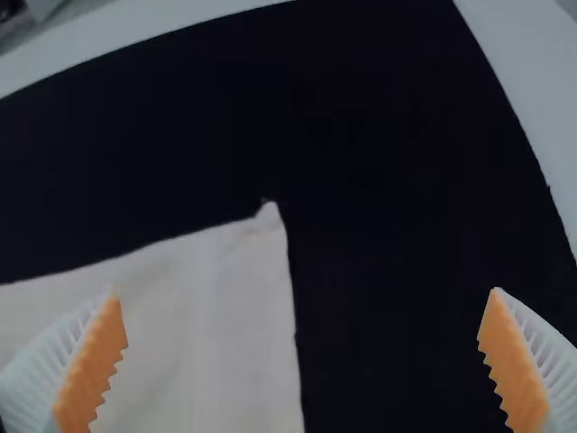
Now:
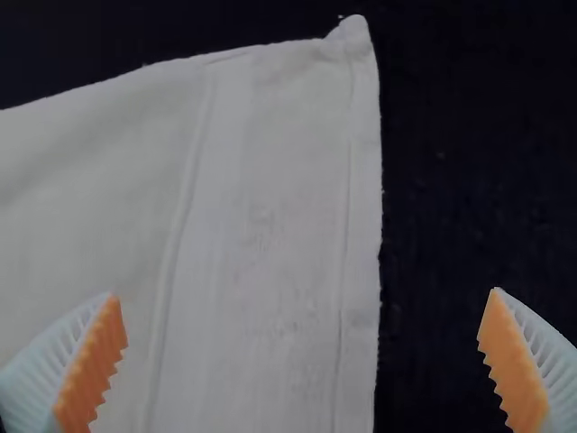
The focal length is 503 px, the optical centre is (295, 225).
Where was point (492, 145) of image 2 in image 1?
[353, 266]
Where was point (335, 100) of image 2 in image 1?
[263, 257]
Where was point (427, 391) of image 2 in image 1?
[327, 399]
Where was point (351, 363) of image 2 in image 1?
[286, 391]
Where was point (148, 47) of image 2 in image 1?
[147, 231]
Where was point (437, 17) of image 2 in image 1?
[320, 187]
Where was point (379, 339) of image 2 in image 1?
[300, 379]
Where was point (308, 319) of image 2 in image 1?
[262, 374]
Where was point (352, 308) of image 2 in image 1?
[283, 365]
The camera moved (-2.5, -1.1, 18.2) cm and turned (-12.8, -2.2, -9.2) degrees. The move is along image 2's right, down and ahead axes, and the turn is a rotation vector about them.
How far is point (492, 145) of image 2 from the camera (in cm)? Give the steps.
In image 1: (353, 266)
Lens distortion: too large to triangulate
Estimated depth ≈ 20.2 cm
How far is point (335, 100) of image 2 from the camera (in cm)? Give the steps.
In image 1: (263, 257)
Lens distortion: small
Corrected for the turn = (263, 257) rotated by (12.8, 2.2, 9.2) degrees = (286, 140)
Shift in x = 286 − 335 = -49 px
Pixels from centre = 286 − 295 = -9 px
Depth = (focal length × move right − pixels from centre × move ahead) / shift = (503 × (-2.5) − (-9) × 18.2) / (-49) = (-1257.5 − (-163.8)) / (-49) = -1093.7 / (-49) = 22.3 cm
